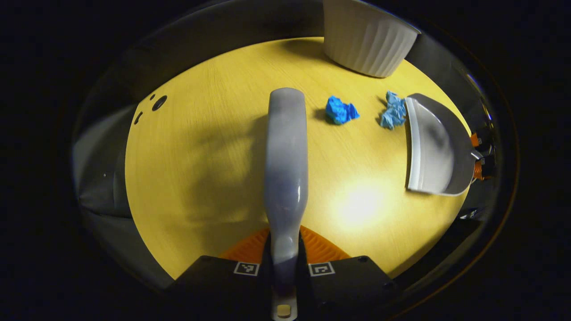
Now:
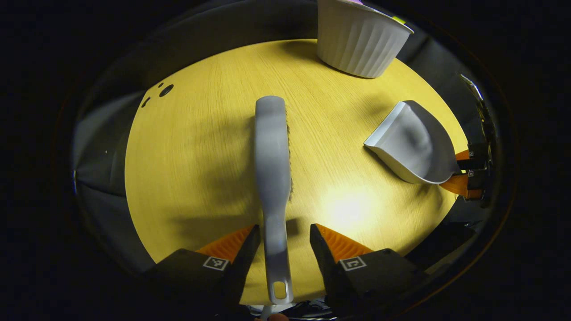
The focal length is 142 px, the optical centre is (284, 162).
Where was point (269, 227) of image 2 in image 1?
moved
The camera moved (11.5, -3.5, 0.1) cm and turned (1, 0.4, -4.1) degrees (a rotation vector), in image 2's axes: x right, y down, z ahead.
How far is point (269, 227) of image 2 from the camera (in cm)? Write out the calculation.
In image 1: it moved, so can't triangulate
Depth by eye ~ 10.6 cm
